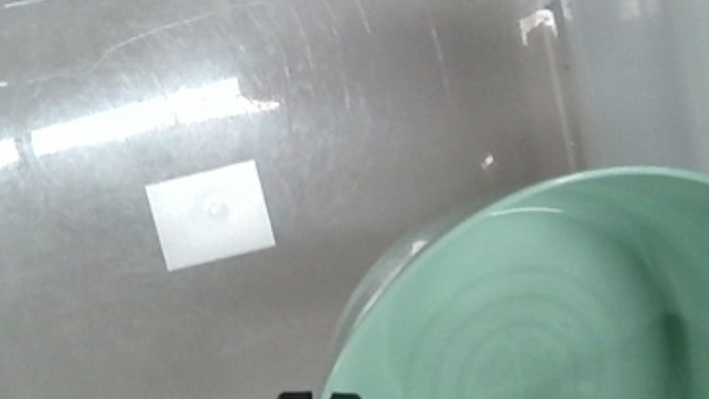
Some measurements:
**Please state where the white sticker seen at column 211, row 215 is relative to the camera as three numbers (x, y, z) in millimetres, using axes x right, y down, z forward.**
(-61, 14, 307)

